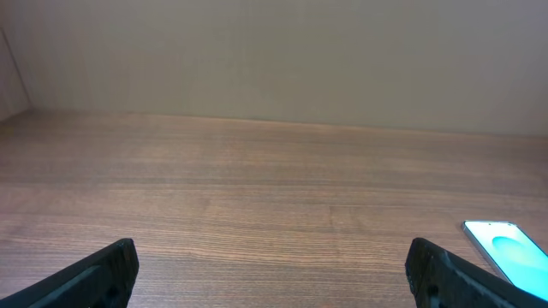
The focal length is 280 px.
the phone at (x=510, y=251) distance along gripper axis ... 166 millimeters
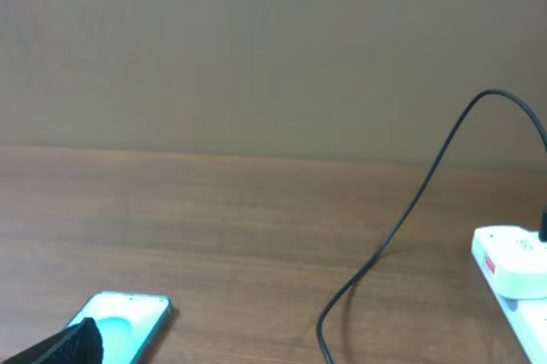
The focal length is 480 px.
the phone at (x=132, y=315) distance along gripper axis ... 211 millimeters
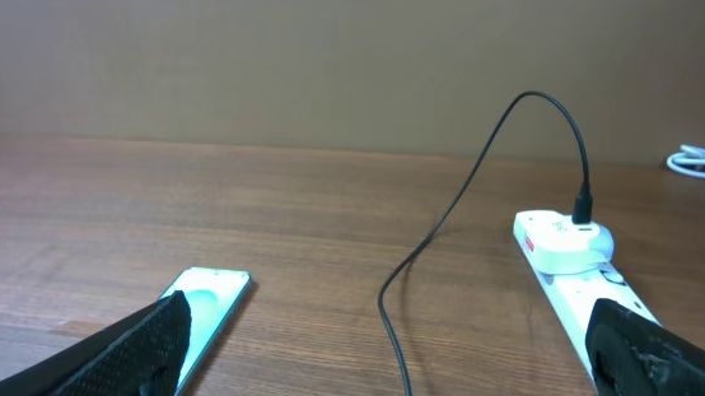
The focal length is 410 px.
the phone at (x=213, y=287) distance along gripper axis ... 212 millimeters
